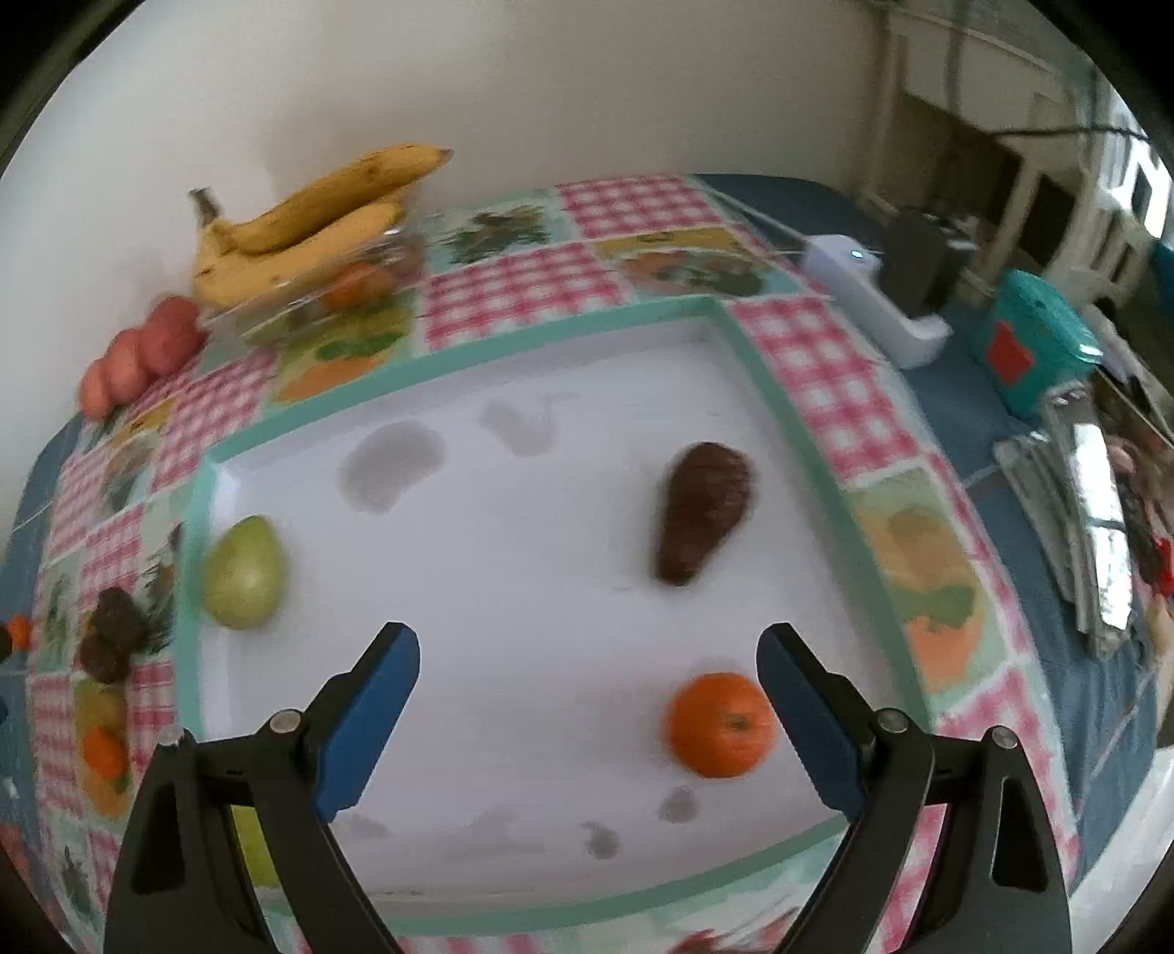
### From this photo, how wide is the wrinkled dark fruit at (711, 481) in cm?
Approximately 2.7cm.

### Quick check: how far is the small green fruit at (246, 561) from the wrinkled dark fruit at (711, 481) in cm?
Approximately 19.2cm.

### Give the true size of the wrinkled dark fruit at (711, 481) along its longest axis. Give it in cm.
Approximately 5.5cm.

